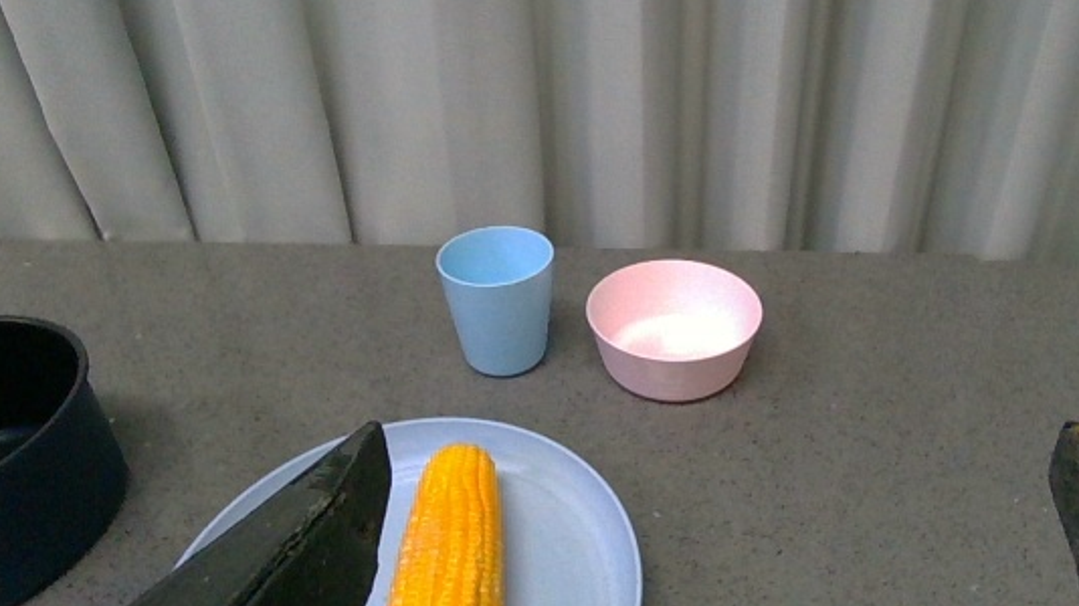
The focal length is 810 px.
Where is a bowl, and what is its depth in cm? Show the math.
Position in the image: (673, 322)
Edge pixels: (593, 330), (756, 330)
Size in the image = 756 − 593 = 163 px
Real size ≈ 11.3 cm
Distance from the camera = focal length × real size ÷ size in the image = 810 × 11.3 ÷ 163 = 56.2 cm
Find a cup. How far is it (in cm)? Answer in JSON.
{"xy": [504, 304], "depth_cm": 51.4}
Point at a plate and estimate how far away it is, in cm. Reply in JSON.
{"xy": [570, 540], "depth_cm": 42.1}
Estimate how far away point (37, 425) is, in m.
0.480
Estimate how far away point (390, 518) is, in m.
0.440
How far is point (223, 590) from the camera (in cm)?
7.0
